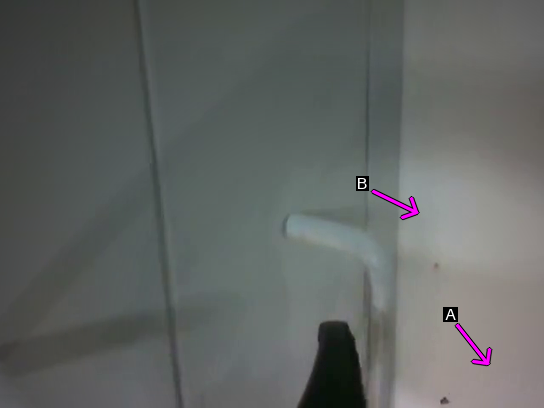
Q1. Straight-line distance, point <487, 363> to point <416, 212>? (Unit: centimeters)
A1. Roughly 5.3 cm.

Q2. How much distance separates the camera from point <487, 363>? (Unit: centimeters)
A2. Roughly 16.9 cm.

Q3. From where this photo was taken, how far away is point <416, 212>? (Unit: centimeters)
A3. Roughly 17.2 cm.

